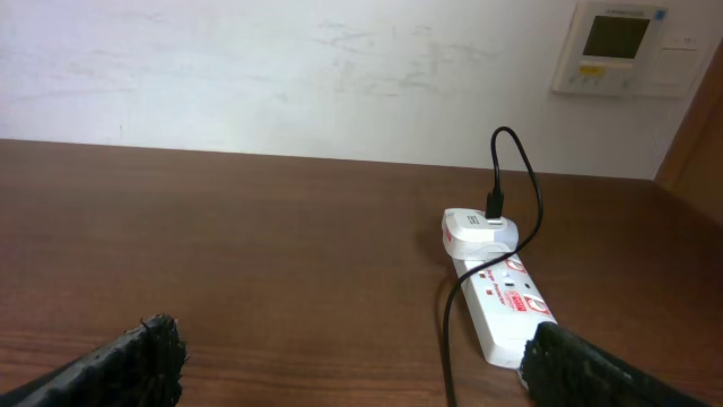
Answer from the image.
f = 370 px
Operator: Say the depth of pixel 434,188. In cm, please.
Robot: 55.6 cm
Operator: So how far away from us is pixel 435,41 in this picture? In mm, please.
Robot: 540 mm
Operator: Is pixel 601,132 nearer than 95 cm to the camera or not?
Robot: yes
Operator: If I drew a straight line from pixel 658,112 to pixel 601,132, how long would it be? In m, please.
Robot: 0.089 m
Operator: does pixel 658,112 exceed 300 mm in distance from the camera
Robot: yes
